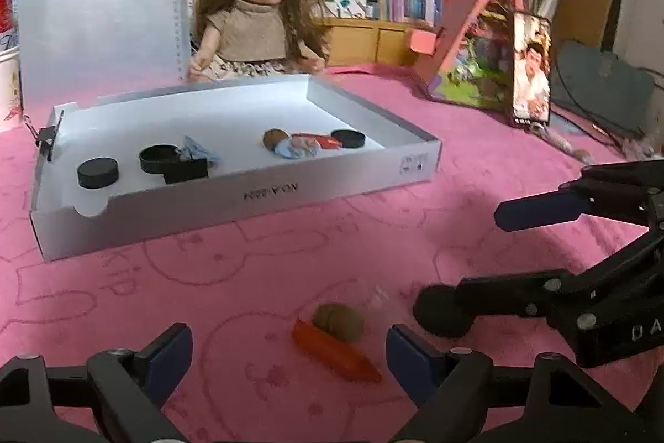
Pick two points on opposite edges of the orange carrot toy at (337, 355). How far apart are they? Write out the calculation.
Physical span ≈ 4.6 cm
Edges: (293, 328), (379, 382)
Span in pixels = √((379 − 293)² + (382 − 328)²) = 102 px
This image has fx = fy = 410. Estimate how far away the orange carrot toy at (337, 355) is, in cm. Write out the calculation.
Depth = focal length × physical span ÷ span in pixels = 410 × 4.6 ÷ 102 = 18.5 cm
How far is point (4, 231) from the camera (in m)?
0.237
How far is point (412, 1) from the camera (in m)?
0.686
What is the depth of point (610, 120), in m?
0.575
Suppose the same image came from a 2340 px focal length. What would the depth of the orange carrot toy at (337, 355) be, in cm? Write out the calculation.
Depth = focal length × physical span ÷ span in pixels = 2340 × 4.6 ÷ 102 = 105.5 cm
